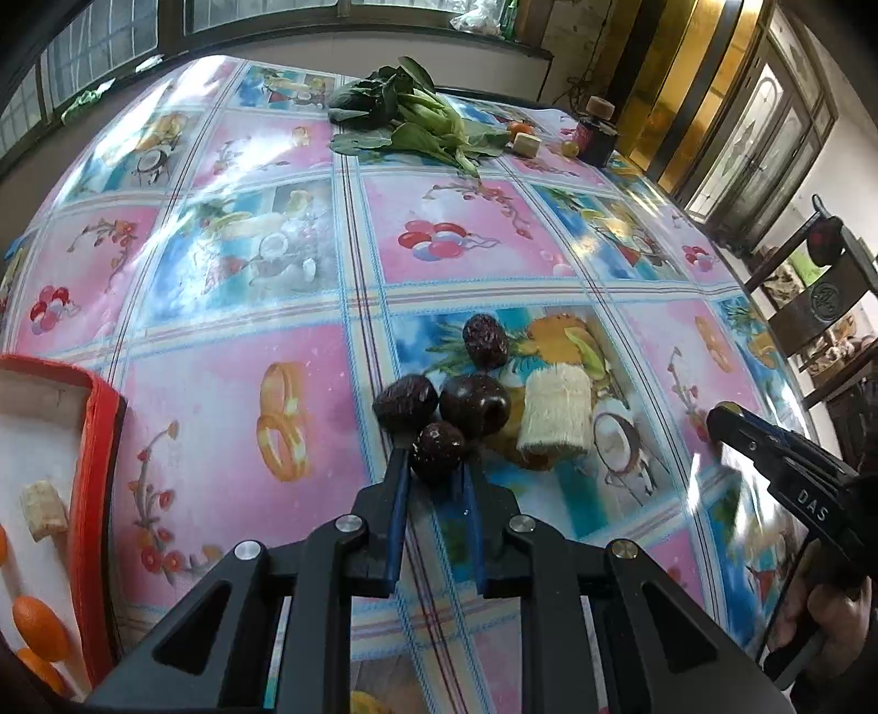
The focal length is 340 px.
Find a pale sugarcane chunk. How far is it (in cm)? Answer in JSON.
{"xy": [556, 418], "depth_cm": 12.2}
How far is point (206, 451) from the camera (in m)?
0.116
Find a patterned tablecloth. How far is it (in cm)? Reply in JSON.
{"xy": [231, 274], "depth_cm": 16.2}
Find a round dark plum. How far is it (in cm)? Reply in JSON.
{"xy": [475, 405], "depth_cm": 12.2}
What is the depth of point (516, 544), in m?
0.072
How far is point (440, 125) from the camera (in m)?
0.257
